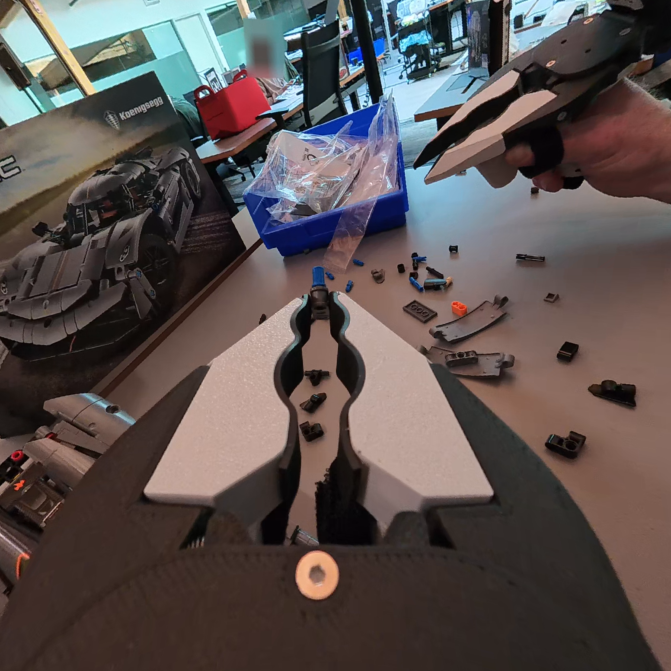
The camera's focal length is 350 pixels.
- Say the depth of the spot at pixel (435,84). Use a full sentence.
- Measured from the camera, the spot at pixel (435,84) is 4703 millimeters away.
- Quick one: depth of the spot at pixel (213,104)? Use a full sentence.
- Measured from the camera, the spot at pixel (213,104) is 2318 millimeters away.
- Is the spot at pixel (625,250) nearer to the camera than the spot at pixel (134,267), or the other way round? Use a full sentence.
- Of the two, the spot at pixel (134,267) and the spot at pixel (625,250), the one nearest the camera is the spot at pixel (625,250).
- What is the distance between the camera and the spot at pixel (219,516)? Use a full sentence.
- The spot at pixel (219,516) has a depth from the camera of 59 millimeters.
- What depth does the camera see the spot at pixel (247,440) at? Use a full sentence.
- From the viewpoint of this photo, the spot at pixel (247,440) is 73 millimeters away.
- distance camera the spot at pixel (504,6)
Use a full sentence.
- From the lens, the spot at pixel (504,6) is about 1286 millimeters away.
